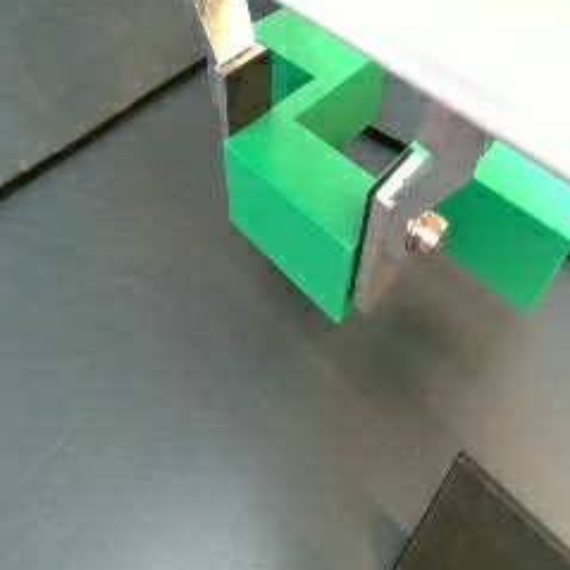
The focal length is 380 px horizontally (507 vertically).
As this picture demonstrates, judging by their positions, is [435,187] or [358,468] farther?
[358,468]

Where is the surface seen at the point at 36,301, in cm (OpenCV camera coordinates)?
(-13.5, 0.7, 19.9)

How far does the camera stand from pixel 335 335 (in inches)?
7.61

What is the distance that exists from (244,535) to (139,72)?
10.20 inches

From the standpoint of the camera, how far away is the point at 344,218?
0.134 meters

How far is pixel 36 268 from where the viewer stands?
0.689 feet

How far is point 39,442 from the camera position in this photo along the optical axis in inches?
6.37

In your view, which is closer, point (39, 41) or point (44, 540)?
point (44, 540)

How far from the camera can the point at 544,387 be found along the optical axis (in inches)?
7.16

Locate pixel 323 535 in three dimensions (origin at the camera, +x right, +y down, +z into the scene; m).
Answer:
(0.015, 0.075, 0.147)

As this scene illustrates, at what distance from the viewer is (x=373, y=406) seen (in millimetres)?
174

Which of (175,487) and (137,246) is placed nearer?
(175,487)

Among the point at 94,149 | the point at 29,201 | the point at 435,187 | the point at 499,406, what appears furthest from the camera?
the point at 94,149

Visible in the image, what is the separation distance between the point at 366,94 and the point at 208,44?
0.307 ft

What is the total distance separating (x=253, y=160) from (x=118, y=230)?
0.392 feet

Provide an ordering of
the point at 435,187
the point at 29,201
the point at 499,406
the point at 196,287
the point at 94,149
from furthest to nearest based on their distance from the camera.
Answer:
1. the point at 94,149
2. the point at 29,201
3. the point at 196,287
4. the point at 499,406
5. the point at 435,187

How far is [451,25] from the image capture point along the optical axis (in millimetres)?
64

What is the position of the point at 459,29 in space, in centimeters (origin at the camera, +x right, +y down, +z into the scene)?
(2.9, -3.2, 6.4)

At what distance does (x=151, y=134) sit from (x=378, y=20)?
23.8 centimetres

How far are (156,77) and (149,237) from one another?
0.124 metres

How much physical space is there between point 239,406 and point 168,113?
19.6cm

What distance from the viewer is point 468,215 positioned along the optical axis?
156 millimetres

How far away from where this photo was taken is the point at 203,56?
31.8 centimetres
